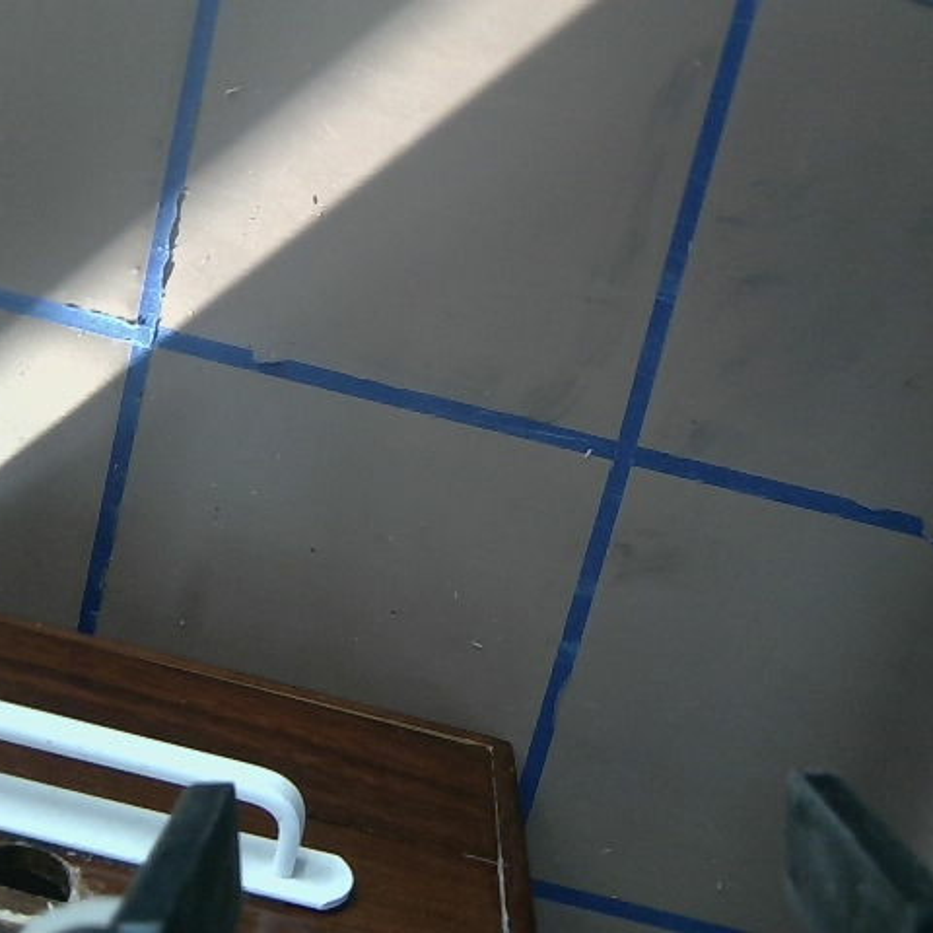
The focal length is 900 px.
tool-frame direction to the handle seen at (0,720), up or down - Down
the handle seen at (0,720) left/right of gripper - Left
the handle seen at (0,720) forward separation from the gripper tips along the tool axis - 14.1 cm
